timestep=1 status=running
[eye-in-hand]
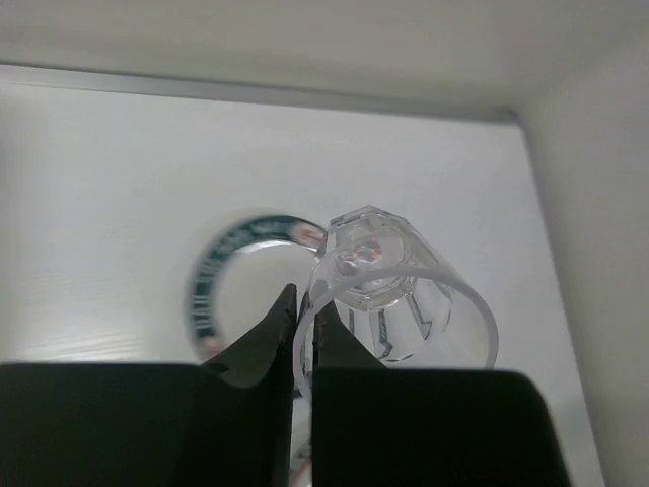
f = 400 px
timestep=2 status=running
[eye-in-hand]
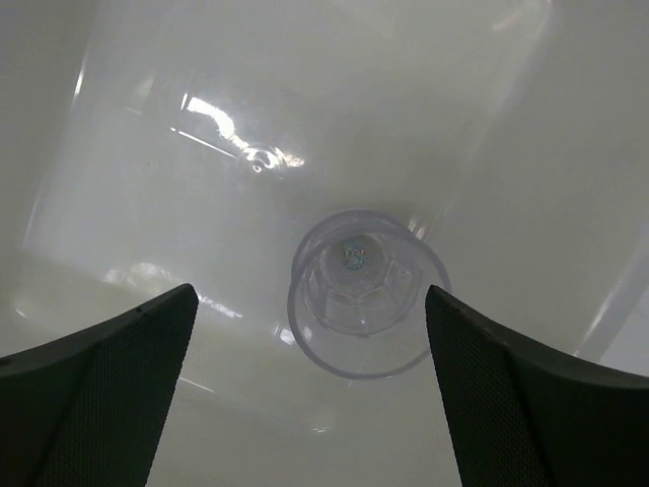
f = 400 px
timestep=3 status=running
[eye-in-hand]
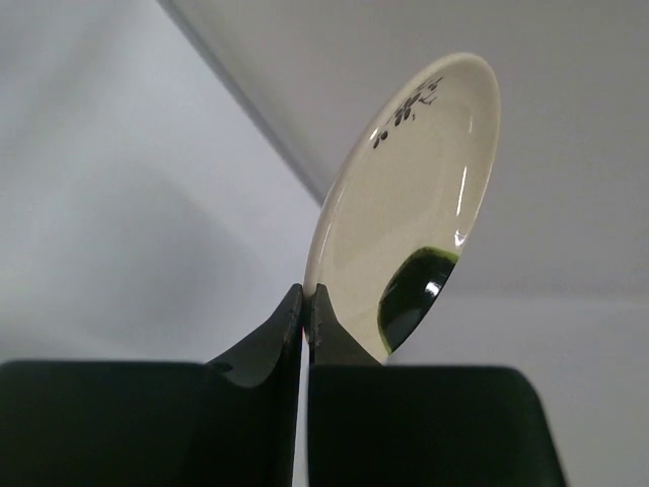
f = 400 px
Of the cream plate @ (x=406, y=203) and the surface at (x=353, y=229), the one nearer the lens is the surface at (x=353, y=229).
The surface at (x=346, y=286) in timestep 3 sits 18 cm from the camera.
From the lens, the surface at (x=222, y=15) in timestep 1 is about 38 cm away.
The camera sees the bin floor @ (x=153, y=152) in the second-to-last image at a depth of 24 cm.
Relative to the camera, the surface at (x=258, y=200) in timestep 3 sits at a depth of 50 cm.
